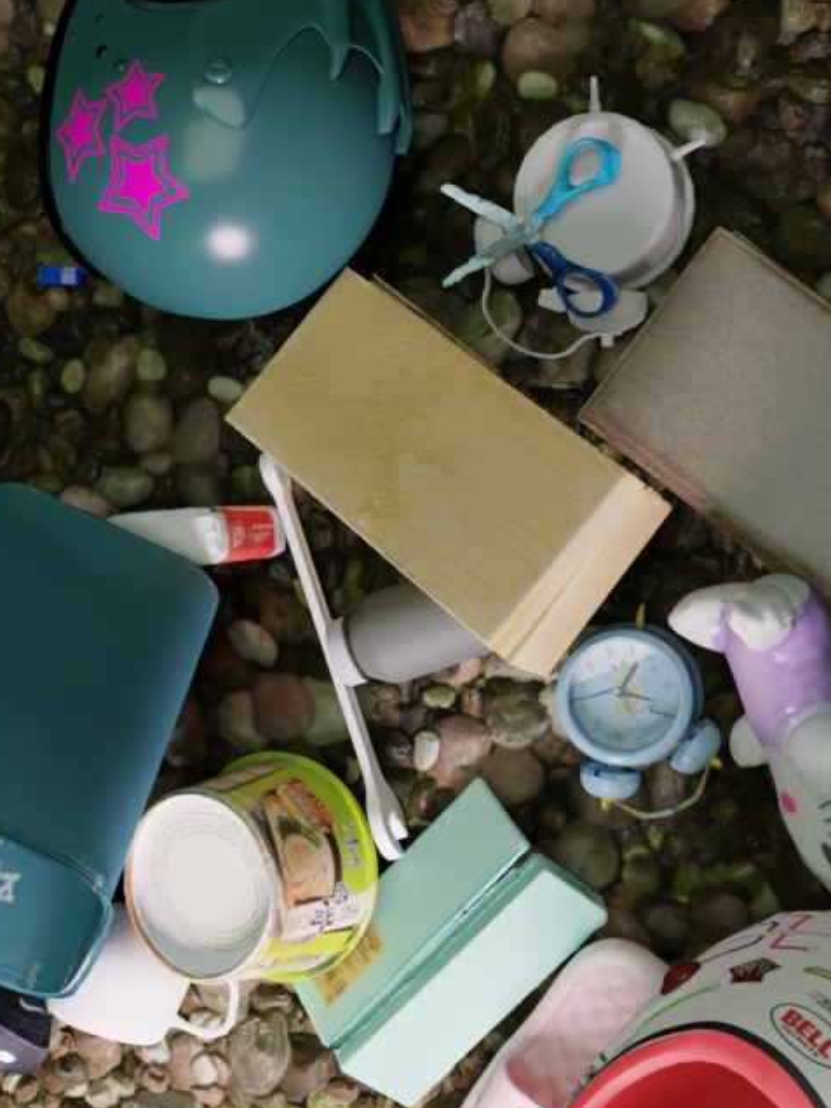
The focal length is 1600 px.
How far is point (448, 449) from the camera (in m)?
0.888
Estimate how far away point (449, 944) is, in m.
0.970
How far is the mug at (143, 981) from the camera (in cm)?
103.3
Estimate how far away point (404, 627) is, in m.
0.964
